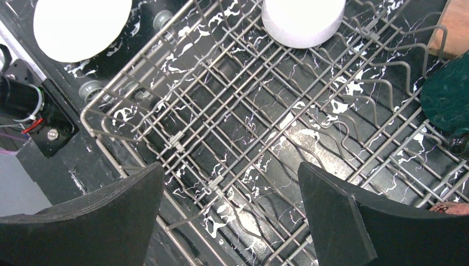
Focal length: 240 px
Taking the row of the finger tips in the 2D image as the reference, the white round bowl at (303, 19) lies above it.
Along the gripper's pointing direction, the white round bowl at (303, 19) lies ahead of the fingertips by 208 mm.
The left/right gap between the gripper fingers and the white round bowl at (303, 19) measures 87 mm to the right.
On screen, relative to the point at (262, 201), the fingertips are higher.
